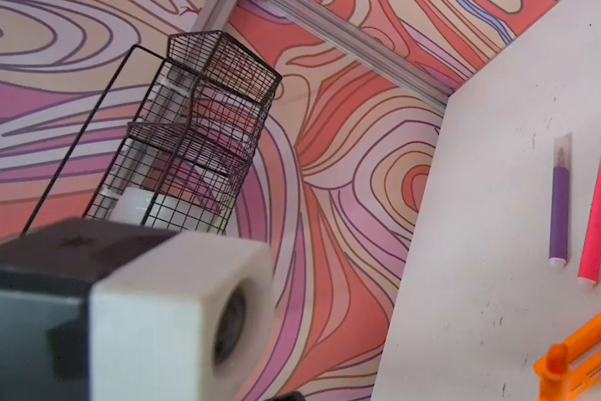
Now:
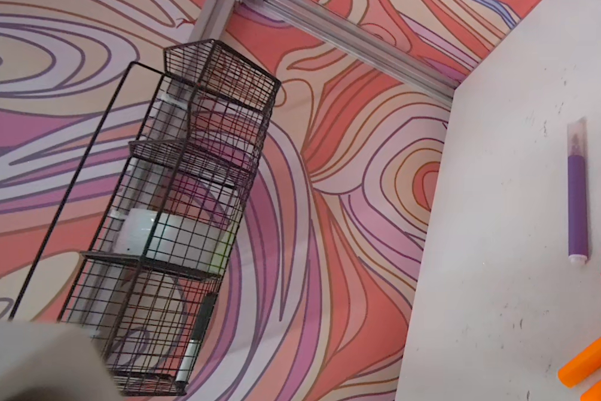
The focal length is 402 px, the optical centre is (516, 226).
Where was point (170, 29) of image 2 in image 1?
[174, 16]
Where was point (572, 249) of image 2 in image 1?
[553, 253]
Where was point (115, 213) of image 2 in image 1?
[106, 192]
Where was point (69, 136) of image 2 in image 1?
[65, 112]
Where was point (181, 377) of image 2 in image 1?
hidden
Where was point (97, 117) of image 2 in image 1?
[95, 95]
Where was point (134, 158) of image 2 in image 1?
[130, 138]
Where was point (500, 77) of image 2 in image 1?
[493, 89]
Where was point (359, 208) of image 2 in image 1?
[348, 204]
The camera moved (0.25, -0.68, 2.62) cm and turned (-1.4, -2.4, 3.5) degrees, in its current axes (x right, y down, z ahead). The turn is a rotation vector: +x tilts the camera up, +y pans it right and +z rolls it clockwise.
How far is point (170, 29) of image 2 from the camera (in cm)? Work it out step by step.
Same point in image 1: (174, 16)
Lens distortion: small, but non-square pixels can throw off triangulation
Depth by eye ≈ 57.7 cm
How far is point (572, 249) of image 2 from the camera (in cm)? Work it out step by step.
Same point in image 1: (553, 253)
Lens distortion: small
With the camera's turn undone = (553, 253) rotated by (1.4, 2.4, -3.5) degrees = (571, 240)
Shift in y = 240 - 249 = -9 px, too small to triangulate
Depth by eye ≈ 33.6 cm
